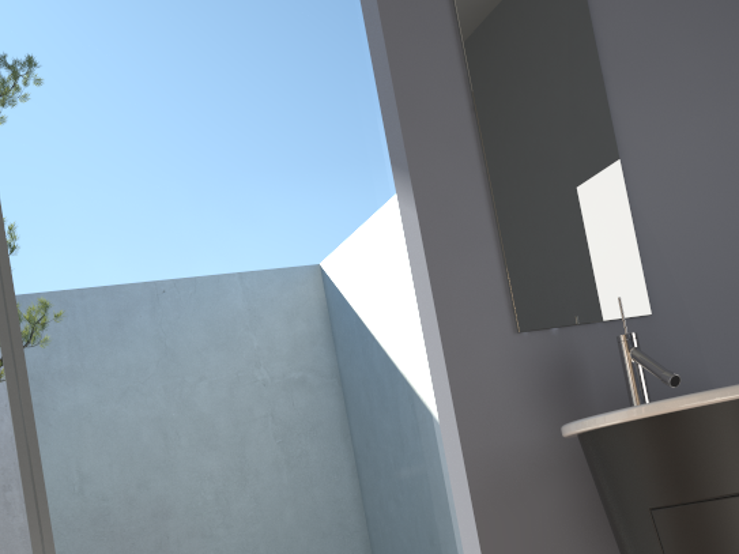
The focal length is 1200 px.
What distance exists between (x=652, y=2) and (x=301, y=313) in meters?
1.21

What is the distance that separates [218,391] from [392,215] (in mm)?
584

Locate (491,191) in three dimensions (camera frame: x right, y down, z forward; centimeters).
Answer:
(28, -20, 277)

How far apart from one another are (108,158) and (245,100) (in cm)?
34

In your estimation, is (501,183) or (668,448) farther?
(501,183)

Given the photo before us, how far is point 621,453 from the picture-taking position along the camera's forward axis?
220 centimetres

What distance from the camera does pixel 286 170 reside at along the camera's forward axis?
2.76m

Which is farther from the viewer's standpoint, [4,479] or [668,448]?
[4,479]

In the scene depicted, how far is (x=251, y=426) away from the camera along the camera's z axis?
8.51ft

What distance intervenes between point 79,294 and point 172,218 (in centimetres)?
26

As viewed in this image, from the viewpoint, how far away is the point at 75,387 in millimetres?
2505

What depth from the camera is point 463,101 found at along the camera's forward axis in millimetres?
2811

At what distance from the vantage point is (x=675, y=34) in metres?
3.05

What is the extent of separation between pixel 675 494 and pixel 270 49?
1.38 metres

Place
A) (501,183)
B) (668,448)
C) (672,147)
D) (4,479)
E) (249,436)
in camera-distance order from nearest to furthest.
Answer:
(668,448) → (249,436) → (501,183) → (672,147) → (4,479)

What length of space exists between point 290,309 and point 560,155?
74 centimetres

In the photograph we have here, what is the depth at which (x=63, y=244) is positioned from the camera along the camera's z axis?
8.43 ft

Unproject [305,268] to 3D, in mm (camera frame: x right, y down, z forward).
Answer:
(-142, -17, 2719)

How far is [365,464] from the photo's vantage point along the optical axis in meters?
2.65

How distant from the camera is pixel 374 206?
9.21ft

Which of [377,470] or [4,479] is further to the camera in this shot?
[4,479]

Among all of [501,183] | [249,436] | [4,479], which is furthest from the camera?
[4,479]

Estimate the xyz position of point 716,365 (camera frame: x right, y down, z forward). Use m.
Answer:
(0.84, 0.21, 2.86)
